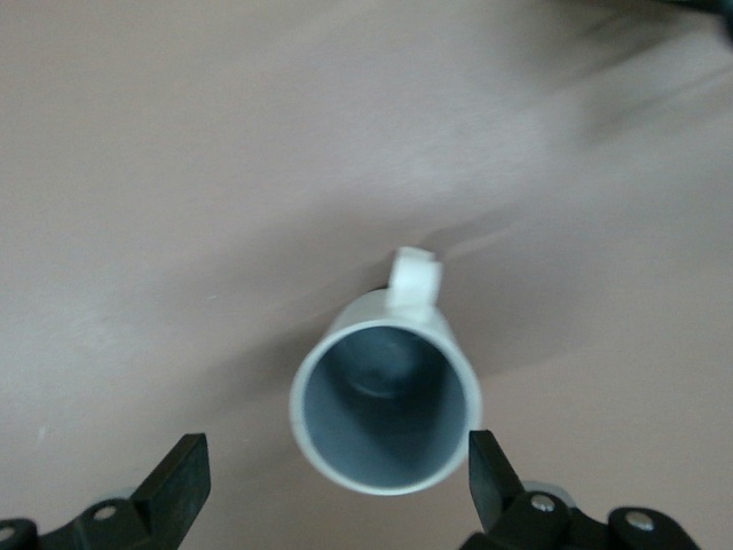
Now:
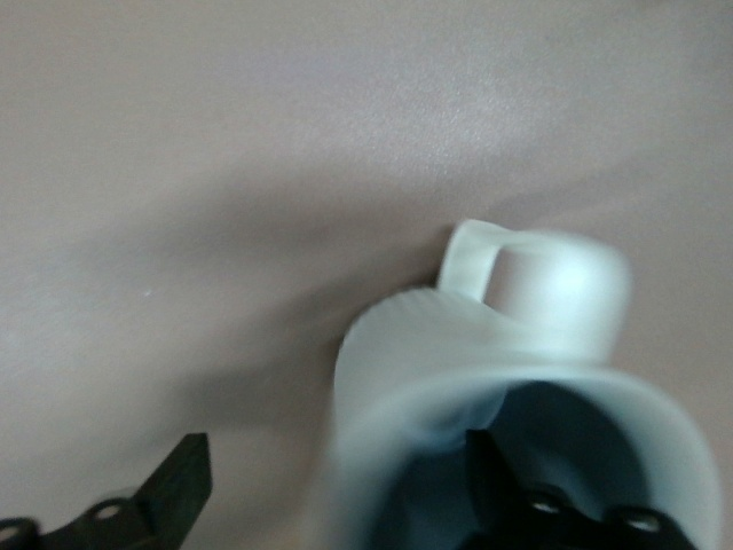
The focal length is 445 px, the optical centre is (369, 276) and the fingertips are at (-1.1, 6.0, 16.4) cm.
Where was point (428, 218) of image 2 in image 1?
[383, 246]
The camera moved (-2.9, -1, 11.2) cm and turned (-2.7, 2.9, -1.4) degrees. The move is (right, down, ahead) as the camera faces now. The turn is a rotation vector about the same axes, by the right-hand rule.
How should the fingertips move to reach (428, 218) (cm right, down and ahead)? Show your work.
Match in image 1: (383, 246)
Lens distortion: small
Without the rotation = (383, 246) rotated by (2.7, -2.9, 1.4) degrees = (361, 225)
Disparity in x = 361 - 428 = -67 px
Pixels from centre = 361 - 369 = -8 px
Depth = (focal length * move right - pixels from centre * move ahead) / disparity = (445 * (-2.9) - (-8) * 11.2) / (-67) = (-1290.5 - (-89.6)) / (-67) = -1200.9 / (-67) = 17.9 cm
Right of the camera = (x - centre x) * depth / focal length = (428 - 369) * 17.9 / 445 = 2.4 cm
Down from the camera = (y - centre y) * depth / focal length = (218 - 276) * 17.9 / 445 = -2.3 cm
Offset = (right, down, depth) - fingertips = (2.4, -2.3, 17.9) - (-1.1, 6.0, 16.4) = (3.5, -8.3, 1.5) cm
Would the fingertips close on that exact spot? no
